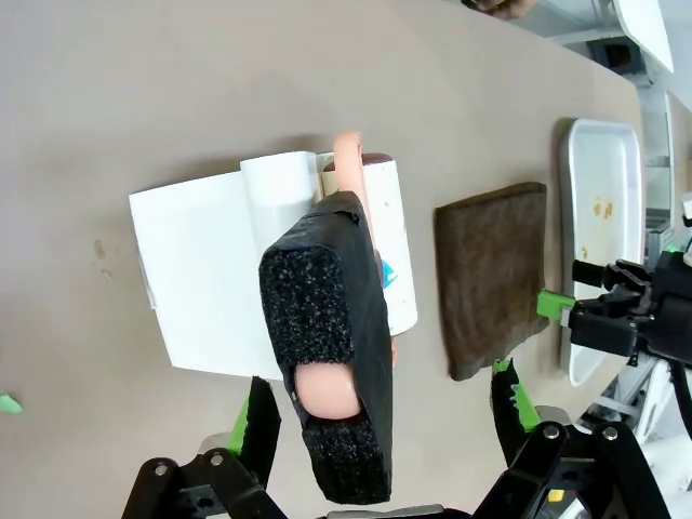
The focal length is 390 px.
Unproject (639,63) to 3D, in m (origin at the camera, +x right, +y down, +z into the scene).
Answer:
(2.412, -1.825, 2.297)

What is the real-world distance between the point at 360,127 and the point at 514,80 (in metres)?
0.213

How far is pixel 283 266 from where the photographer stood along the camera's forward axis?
0.272ft

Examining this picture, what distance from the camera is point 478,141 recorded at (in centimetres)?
33.2

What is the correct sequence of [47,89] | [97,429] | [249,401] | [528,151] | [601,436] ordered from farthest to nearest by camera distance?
[528,151] > [97,429] > [47,89] > [249,401] > [601,436]

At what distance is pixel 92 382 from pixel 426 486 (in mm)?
343

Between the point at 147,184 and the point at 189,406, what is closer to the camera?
the point at 147,184

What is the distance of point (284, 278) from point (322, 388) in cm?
2.9

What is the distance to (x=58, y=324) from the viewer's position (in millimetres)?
173

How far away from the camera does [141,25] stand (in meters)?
0.167

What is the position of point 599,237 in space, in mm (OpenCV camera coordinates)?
(385, -66, 528)

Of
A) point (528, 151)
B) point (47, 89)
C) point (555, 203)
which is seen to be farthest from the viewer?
point (555, 203)

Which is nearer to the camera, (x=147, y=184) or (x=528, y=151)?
(x=147, y=184)

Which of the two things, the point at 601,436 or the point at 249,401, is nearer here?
the point at 601,436

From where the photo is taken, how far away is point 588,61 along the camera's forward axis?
0.459 metres

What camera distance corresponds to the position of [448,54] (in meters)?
0.295

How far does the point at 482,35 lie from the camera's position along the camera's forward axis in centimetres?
31.6

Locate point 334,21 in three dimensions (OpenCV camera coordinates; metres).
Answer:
(-0.013, -0.181, 0.233)

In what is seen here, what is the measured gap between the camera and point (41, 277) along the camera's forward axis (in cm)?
16.4

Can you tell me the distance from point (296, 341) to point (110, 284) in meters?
0.158

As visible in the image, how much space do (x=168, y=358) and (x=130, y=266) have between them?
60 millimetres

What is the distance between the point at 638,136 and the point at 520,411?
2.686ft

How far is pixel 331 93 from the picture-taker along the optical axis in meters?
0.243
